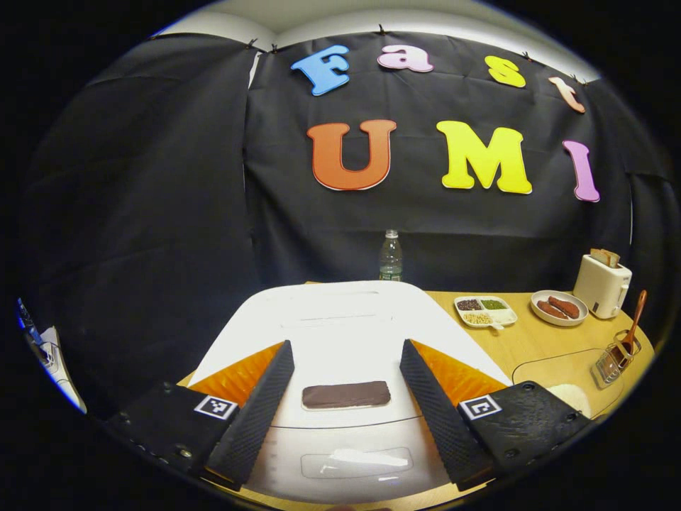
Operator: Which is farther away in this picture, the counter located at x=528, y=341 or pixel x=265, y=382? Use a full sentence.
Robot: As for the counter located at x=528, y=341 and pixel x=265, y=382, the farther away is the counter located at x=528, y=341.
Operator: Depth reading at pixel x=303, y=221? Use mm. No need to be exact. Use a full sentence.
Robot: The scene depth at pixel x=303, y=221 is 795 millimeters.
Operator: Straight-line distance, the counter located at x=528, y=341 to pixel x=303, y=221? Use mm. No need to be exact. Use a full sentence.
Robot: The vector from the counter located at x=528, y=341 to pixel x=303, y=221 has a length of 792 millimeters.
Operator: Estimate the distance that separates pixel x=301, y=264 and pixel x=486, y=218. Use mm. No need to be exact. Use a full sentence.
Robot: The actual distance between pixel x=301, y=264 and pixel x=486, y=218 is close to 698 millimeters.
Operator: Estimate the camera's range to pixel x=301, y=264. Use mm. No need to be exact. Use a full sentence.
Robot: In this image, the depth of pixel x=301, y=264 is roughly 857 millimeters.
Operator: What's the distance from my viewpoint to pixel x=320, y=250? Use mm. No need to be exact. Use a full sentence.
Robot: Measured from the camera, pixel x=320, y=250 is 803 millimeters away.
